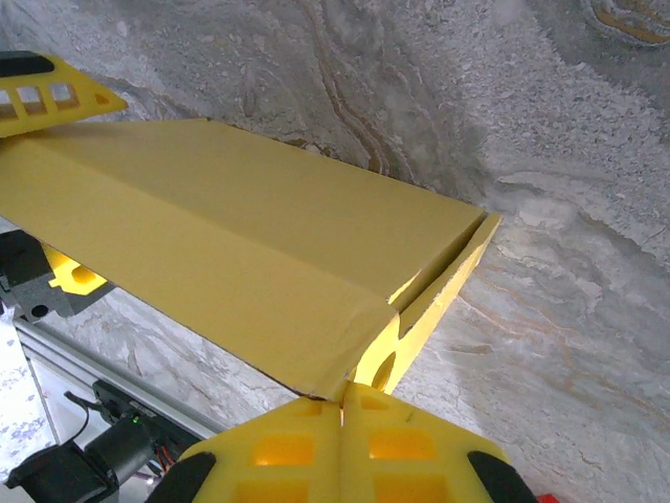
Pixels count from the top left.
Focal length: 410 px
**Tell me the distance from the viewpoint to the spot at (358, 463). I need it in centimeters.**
Roughly 6.0 centimeters from the viewpoint.

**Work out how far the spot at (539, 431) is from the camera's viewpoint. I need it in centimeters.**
24.1 centimeters from the camera.

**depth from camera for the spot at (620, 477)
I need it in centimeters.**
Around 22.6 centimeters.

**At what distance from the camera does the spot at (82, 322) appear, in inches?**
It's roughly 20.2 inches from the lens.

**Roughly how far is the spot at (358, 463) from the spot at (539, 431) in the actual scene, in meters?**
Around 0.228 meters.

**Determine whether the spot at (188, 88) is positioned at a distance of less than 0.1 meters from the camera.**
no

